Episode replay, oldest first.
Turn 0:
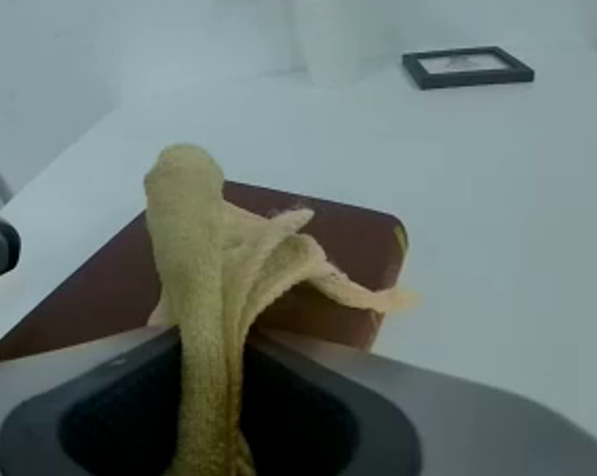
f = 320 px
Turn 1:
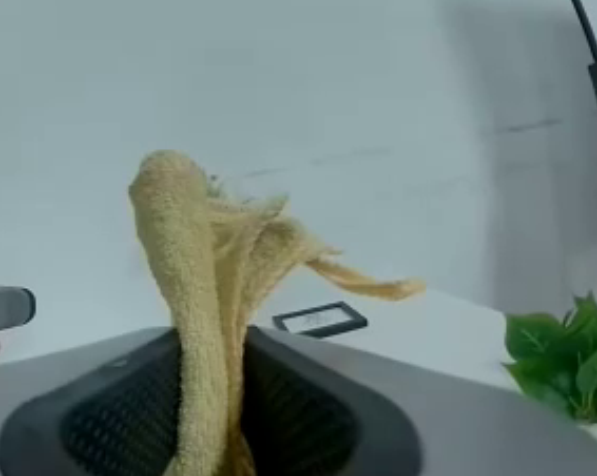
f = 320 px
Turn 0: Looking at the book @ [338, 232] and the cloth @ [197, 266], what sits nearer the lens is the cloth.
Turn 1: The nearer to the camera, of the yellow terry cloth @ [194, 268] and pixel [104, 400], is pixel [104, 400].
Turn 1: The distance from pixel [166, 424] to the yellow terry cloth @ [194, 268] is 5 centimetres.
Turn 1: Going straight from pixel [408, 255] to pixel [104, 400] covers 77 centimetres.
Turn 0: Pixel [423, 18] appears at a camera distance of 42 centimetres.
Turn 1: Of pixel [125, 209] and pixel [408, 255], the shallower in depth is pixel [125, 209].
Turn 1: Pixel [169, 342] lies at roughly 9 centimetres from the camera.
